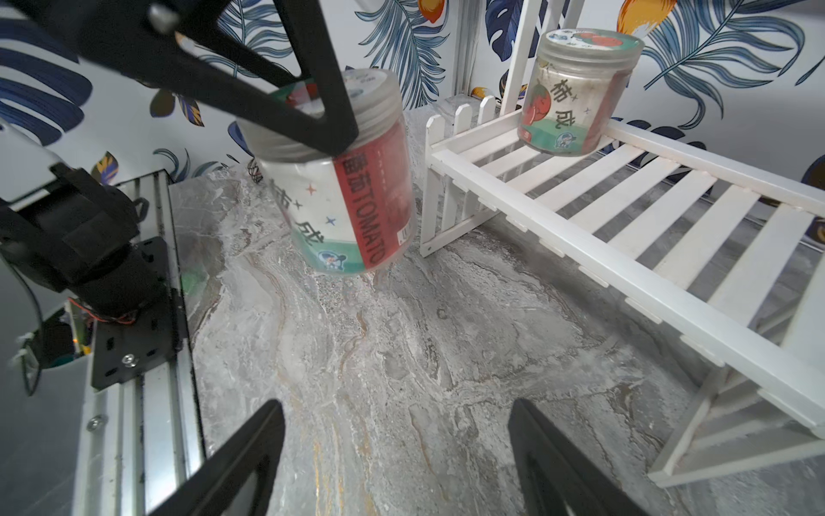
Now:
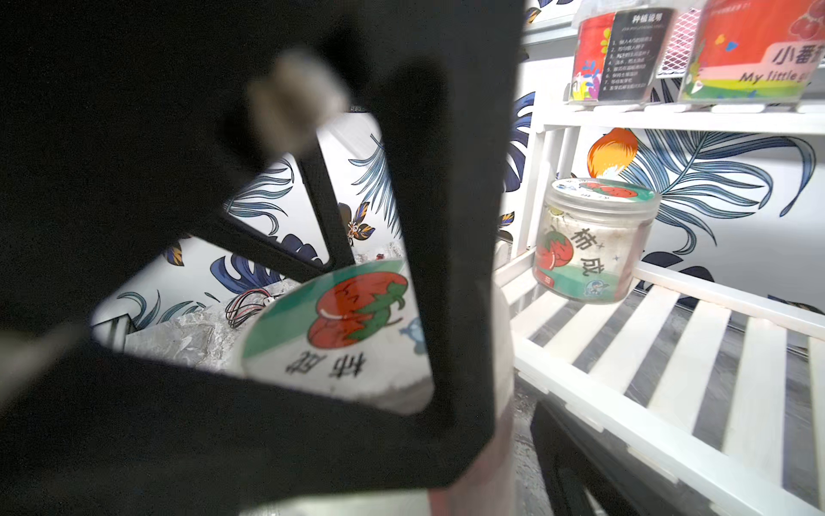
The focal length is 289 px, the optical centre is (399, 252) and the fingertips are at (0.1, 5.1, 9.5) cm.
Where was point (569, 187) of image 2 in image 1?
[562, 36]
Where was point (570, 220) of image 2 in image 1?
[552, 71]
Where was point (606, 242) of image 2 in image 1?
[580, 93]
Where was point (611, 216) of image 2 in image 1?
[588, 66]
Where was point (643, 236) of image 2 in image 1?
[618, 89]
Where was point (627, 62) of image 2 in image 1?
out of view
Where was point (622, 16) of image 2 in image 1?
out of view
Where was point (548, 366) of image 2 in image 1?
[502, 192]
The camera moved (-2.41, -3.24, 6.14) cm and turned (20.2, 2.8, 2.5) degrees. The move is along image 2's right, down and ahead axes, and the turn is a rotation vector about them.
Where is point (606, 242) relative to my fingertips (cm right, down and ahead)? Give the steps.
Same point in image 1: (580, 93)
Lens distortion: small
Without the rotation = (580, 93) rotated by (-20.2, -2.8, -2.5) degrees = (538, 204)
Parallax in x = 538 - 606 = -68 px
Pixels from centre = 538 - 399 = 139 px
Depth = (focal length * move right - pixels from centre * move ahead) / parallax = (289 * (-2.41) - 139 * 6.14) / (-68) = (-696.49 - 853.46) / (-68) = -1549.95 / (-68) = 22.8 cm
Right of the camera = (x - centre x) * depth / focal length = (606 - 399) * 22.8 / 289 = 16.3 cm
Down from the camera = (y - centre y) * depth / focal length = (242 - 252) * 22.8 / 289 = -0.8 cm
Offset = (right, down, depth) - fingertips = (16.3, -0.8, 22.8) - (0.1, 5.1, 9.5) = (16.2, -5.9, 13.3) cm
Would closing now pinch that exact spot? no
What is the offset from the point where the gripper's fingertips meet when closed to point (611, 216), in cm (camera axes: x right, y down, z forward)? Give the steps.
Same point in image 1: (588, 66)
Lens distortion: small
Without the rotation = (588, 66) rotated by (-20.2, -2.8, -2.5) degrees = (539, 184)
Parallax in x = 539 - 611 = -72 px
Pixels from centre = 539 - 399 = 140 px
Depth = (focal length * move right - pixels from centre * move ahead) / parallax = (289 * (-2.41) - 140 * 6.14) / (-72) = (-696.49 - 859.6) / (-72) = -1556.09 / (-72) = 21.6 cm
Right of the camera ≈ 15.9 cm
Down from the camera ≈ -2.5 cm
Offset = (right, down, depth) - fingertips = (15.9, -2.5, 21.6) - (0.1, 5.1, 9.5) = (15.8, -7.6, 12.1) cm
Would closing now pinch that exact spot? no
